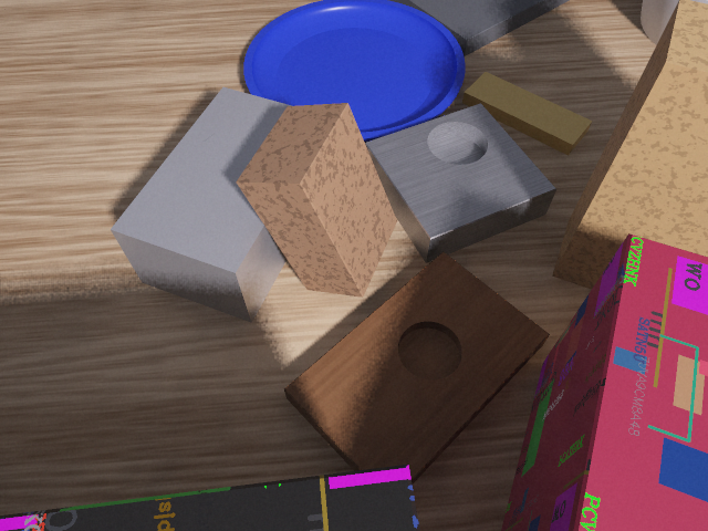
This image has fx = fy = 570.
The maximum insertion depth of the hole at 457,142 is 1.1 centimeters.
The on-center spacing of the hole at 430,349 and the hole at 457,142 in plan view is 11.8 centimeters.
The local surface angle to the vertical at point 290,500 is 90 deg.
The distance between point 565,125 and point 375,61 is 12.6 centimeters.
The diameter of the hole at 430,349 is 2.8 centimeters.
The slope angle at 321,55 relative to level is 0 deg.
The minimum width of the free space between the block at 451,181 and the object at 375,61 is 0.4 centimeters.
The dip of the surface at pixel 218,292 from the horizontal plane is 90 deg.
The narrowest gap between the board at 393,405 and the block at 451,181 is 0.4 centimeters.
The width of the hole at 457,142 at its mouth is 3.2 centimeters.
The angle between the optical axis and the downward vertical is 34 deg.
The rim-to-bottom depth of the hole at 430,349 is 0.7 centimeters.
